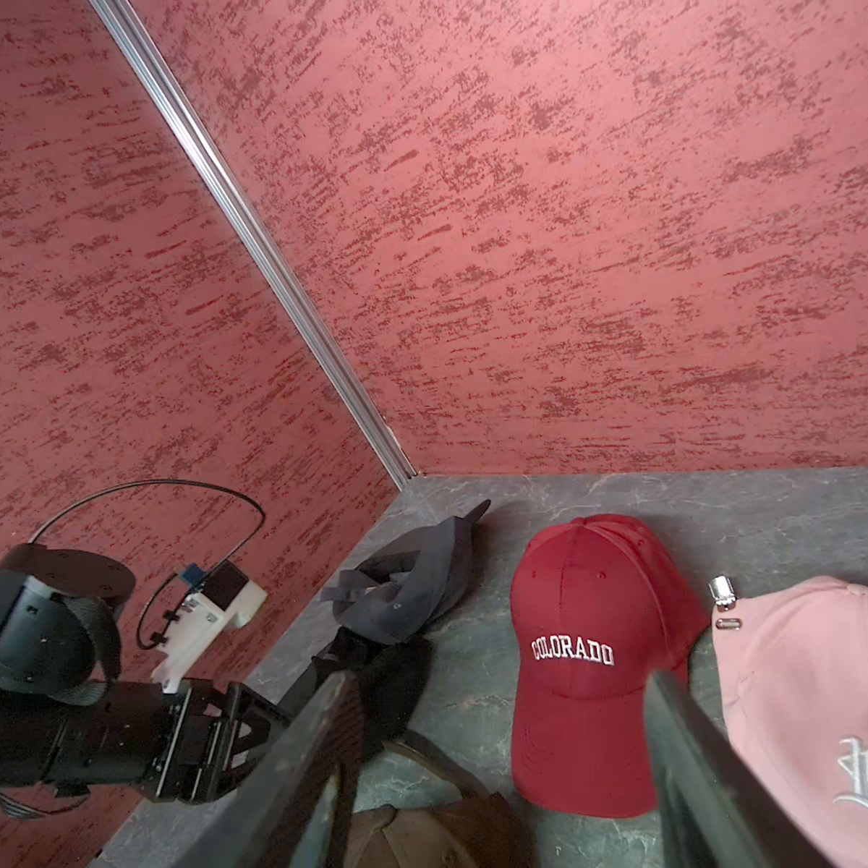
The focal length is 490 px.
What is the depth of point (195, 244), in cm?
76.5
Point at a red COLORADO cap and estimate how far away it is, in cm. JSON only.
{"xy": [612, 619], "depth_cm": 41.8}
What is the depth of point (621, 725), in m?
0.401
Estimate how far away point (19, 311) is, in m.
0.606
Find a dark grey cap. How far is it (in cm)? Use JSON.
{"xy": [409, 580], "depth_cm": 55.3}
